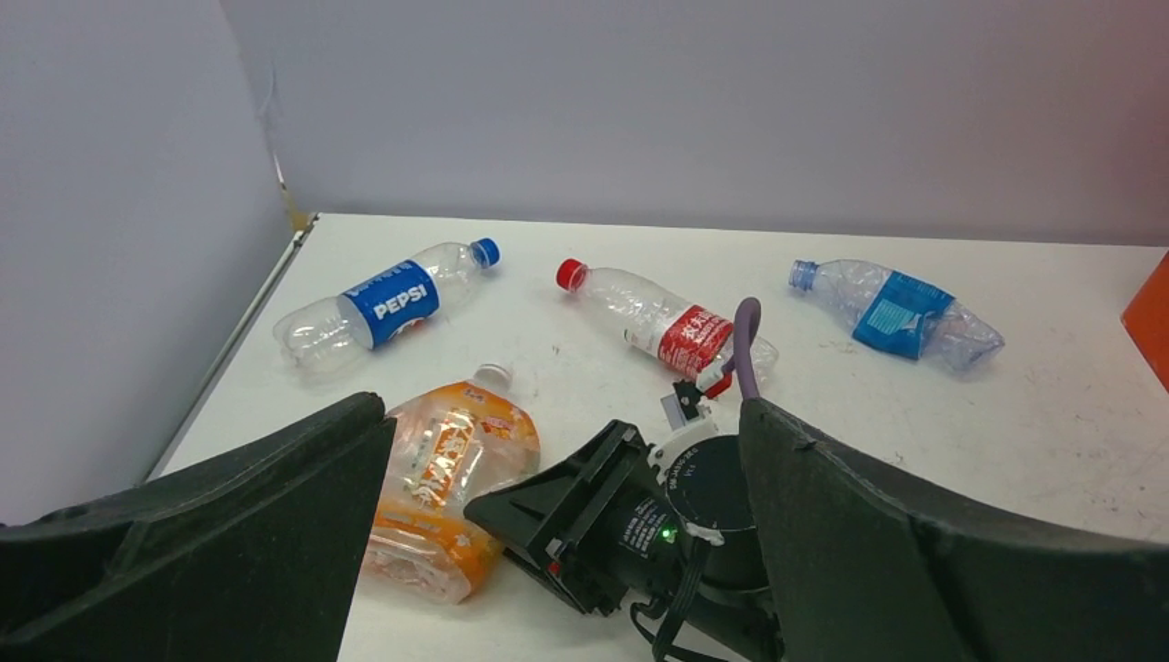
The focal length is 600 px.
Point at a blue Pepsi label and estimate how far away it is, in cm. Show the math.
Pixel: (396, 297)
Edge pixels: (365, 316), (430, 278)
Apparent size = √((430 − 365)² + (316 − 278)²) = 75 px
Actual size ≈ 7.1 cm
Distance = focal length × actual size ÷ apparent size = 600 × 7.1 ÷ 75 = 56.8 cm
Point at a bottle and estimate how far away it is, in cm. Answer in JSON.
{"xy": [903, 316], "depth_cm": 58.7}
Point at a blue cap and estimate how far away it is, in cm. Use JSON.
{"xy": [484, 251], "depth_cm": 63.3}
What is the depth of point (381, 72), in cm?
63.3
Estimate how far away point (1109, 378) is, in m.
0.570
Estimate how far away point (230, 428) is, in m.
0.499
